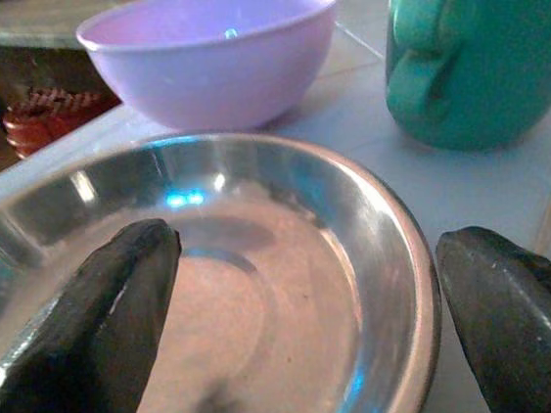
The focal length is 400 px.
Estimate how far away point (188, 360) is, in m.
0.125
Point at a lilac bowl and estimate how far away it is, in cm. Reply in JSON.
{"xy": [202, 64], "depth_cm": 17.6}
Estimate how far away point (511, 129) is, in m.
0.169
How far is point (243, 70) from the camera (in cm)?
18.0
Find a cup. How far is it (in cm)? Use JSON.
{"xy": [476, 68], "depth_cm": 15.1}
